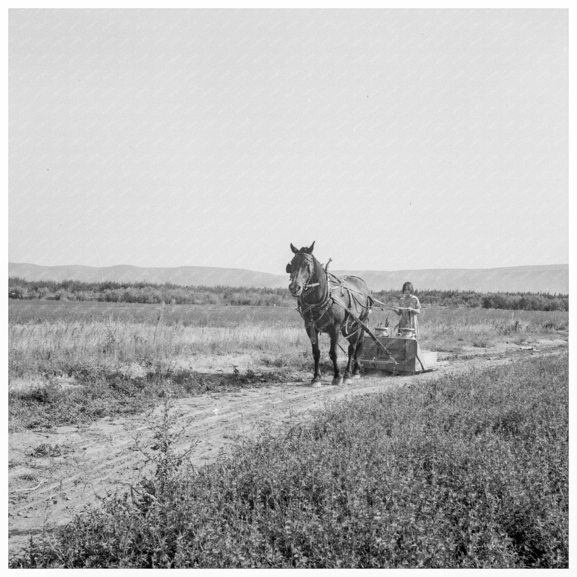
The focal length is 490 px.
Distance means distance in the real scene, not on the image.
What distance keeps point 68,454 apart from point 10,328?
9739 millimetres

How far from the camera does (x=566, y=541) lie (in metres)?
3.32

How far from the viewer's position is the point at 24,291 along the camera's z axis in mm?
49281

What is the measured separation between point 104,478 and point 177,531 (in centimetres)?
178

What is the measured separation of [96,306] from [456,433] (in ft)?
117

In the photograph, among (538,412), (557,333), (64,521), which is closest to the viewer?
(64,521)

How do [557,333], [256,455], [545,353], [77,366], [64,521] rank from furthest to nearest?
[557,333], [545,353], [77,366], [256,455], [64,521]

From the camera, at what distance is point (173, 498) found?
3674mm

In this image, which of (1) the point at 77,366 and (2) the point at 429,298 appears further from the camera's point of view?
(2) the point at 429,298

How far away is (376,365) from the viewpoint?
11.8 meters

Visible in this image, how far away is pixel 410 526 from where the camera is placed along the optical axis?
11.0 ft

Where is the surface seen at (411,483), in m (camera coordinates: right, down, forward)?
(1.04, 1.64, 4.11)

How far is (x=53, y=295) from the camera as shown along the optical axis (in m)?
49.8

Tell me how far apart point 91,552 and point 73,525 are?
1.10 ft

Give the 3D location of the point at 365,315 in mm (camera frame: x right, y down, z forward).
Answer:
(1913, 663, 12148)

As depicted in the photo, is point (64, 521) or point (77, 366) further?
point (77, 366)

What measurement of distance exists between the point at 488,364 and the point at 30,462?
1153 cm

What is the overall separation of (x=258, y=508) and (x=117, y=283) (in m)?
61.7

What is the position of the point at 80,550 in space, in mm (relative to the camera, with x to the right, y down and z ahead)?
(-1350, 1703, 3172)

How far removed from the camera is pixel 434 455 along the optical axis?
15.5 feet

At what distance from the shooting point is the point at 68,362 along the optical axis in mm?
9805

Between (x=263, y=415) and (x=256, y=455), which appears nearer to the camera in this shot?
(x=256, y=455)

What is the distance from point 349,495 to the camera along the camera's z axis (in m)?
3.67
